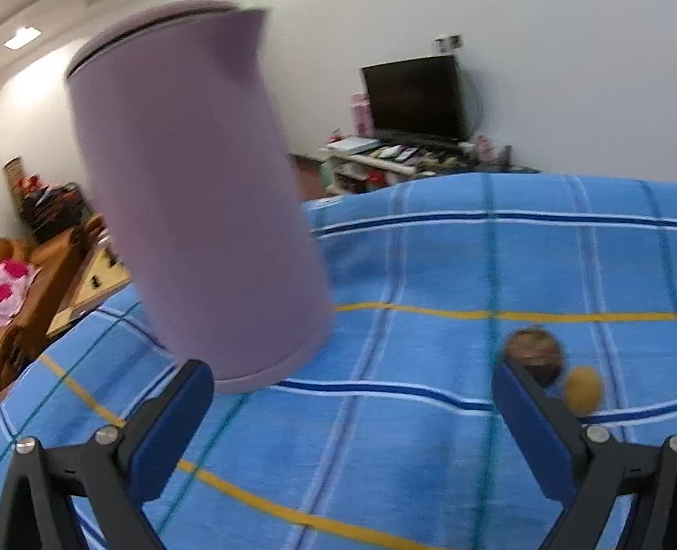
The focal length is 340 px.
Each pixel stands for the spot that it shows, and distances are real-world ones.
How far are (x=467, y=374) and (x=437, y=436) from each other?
0.147ft

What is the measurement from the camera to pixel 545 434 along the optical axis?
2.69 inches

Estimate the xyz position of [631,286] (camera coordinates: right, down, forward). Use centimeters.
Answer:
(21.6, 1.0, 18.0)

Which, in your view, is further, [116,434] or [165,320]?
[165,320]

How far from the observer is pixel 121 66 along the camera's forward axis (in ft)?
0.359

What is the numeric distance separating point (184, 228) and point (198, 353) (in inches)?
3.28

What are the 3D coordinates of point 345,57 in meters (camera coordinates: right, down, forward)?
(0.038, -1.657, 2.188)

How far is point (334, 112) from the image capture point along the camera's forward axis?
2.698 m

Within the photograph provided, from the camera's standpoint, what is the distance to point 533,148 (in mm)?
1266

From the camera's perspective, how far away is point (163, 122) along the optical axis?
0.428 feet

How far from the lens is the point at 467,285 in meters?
0.231

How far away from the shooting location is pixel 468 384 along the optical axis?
0.172 meters

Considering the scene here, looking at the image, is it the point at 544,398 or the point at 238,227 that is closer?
the point at 544,398

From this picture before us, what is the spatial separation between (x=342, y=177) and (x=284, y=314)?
2252mm

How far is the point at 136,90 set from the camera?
0.387 ft

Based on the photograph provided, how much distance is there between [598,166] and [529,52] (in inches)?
22.34

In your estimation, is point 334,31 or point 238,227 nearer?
point 238,227

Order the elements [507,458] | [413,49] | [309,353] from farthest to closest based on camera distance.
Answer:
[413,49]
[309,353]
[507,458]

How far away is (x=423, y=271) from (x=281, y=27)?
3705 millimetres

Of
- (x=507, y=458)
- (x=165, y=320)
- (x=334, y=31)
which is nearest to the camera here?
(x=507, y=458)

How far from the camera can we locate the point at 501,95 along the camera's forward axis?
1.282 meters

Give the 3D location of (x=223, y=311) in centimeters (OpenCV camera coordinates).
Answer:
(-6.6, 2.1, 18.4)
